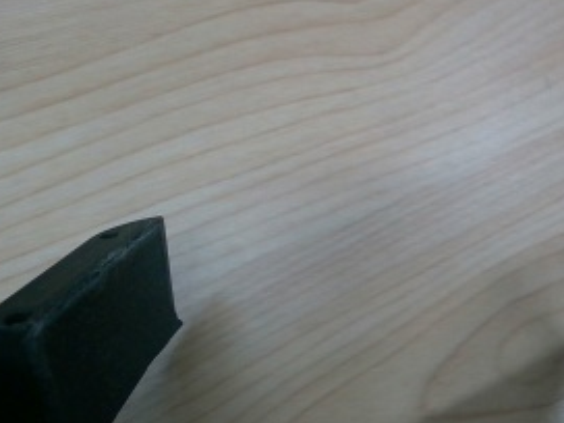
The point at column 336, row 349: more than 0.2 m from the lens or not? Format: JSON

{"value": false}

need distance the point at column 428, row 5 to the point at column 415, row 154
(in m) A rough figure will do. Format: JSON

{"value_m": 0.06}

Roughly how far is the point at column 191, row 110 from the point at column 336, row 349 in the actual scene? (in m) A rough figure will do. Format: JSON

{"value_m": 0.08}

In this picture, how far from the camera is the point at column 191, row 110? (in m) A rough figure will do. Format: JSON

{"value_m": 0.14}

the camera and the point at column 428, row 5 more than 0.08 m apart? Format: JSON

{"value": true}

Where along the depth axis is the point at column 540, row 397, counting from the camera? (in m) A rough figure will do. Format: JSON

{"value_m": 0.09}

